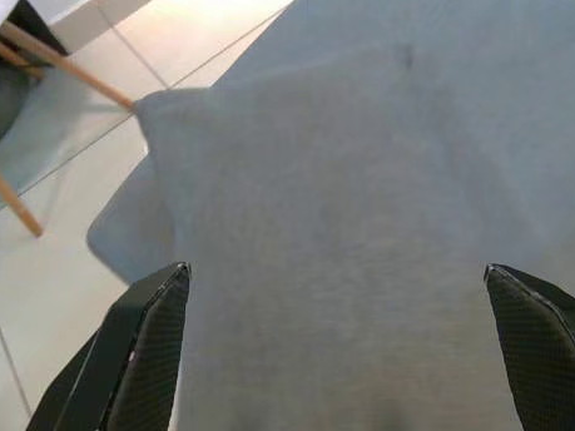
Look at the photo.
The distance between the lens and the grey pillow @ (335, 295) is 321 millimeters.
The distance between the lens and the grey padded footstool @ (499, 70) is 525 millimeters.
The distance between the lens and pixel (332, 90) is 415 millimeters.
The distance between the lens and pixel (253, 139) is 403 millimeters.
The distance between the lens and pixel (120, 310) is 88 millimeters.
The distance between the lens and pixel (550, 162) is 458 millimeters.
